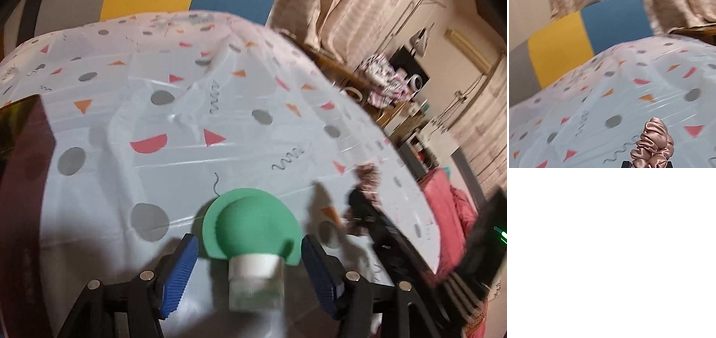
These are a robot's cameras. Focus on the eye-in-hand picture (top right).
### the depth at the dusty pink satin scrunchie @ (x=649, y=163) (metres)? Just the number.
0.096

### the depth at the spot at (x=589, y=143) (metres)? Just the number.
0.239

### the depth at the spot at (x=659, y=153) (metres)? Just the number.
0.103

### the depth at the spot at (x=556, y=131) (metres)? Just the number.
0.317

